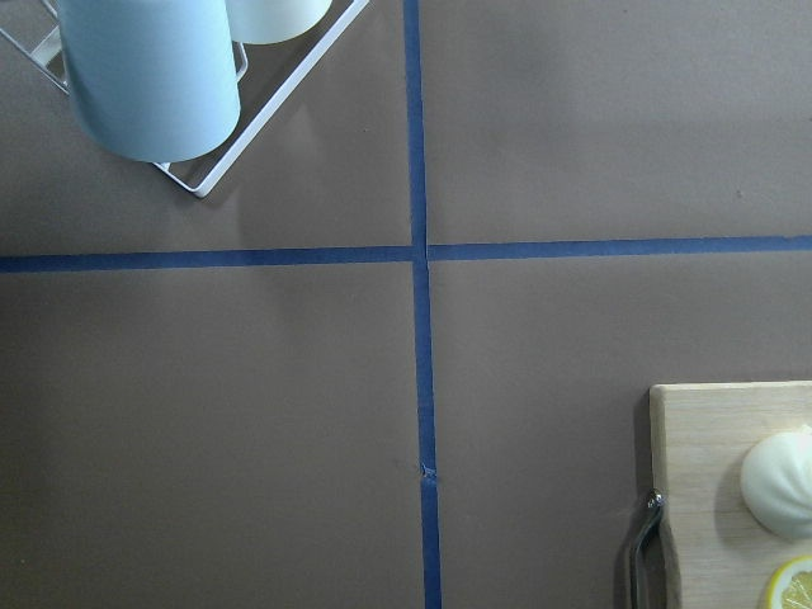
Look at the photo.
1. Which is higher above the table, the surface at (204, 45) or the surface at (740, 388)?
The surface at (204, 45).
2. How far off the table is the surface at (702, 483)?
0.6 inches.
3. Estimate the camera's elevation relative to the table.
14.4 inches.
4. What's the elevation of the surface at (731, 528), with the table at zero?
0.6 inches.
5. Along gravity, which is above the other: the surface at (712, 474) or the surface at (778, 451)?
The surface at (778, 451).
